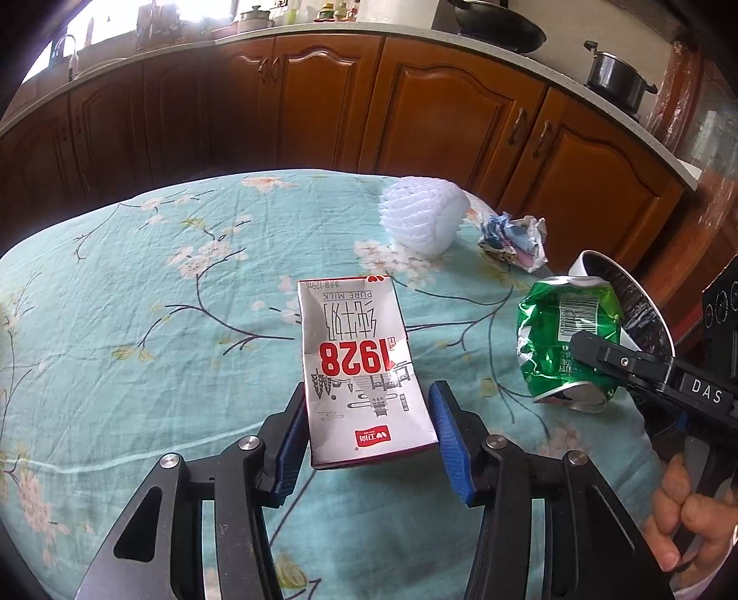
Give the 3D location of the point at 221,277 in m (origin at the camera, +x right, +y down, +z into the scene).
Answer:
(-0.114, -0.026, 0.201)

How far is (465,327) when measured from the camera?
20.9cm

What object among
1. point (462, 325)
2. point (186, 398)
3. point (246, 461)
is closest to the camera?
point (246, 461)

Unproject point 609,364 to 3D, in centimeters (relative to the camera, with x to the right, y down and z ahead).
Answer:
(11.8, 2.6, 10.7)

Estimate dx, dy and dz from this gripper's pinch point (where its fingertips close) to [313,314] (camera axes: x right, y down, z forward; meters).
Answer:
(-0.023, -0.033, -0.014)

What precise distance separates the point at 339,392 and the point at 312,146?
3.244 ft

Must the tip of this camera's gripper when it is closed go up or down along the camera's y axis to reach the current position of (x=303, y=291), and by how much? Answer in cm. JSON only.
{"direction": "up", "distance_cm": 4.3}

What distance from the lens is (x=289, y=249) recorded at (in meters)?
0.234

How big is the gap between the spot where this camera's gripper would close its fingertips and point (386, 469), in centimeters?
5.0

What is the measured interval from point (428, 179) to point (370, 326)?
0.554 ft

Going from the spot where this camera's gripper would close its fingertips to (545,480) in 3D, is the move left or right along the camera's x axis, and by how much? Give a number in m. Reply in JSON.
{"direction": "right", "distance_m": 0.049}

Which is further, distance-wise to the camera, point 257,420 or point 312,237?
point 312,237

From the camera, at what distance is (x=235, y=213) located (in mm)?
256

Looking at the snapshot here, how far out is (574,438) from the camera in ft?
0.539

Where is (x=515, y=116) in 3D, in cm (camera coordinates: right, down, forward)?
(36.6, -49.1, 54.4)

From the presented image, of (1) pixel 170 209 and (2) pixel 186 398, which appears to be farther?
(1) pixel 170 209

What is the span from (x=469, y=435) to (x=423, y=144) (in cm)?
84.2

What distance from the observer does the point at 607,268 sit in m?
0.344

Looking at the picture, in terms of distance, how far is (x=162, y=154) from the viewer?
2.842 ft

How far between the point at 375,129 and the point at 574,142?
570 mm

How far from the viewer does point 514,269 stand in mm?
274

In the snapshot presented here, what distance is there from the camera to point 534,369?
0.483 ft

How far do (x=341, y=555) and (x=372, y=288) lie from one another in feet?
0.427

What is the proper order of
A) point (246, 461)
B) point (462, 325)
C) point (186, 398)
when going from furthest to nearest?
point (462, 325) > point (186, 398) > point (246, 461)

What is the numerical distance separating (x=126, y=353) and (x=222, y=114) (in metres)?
1.322

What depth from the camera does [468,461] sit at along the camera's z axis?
6.8cm

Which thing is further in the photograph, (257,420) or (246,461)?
(257,420)
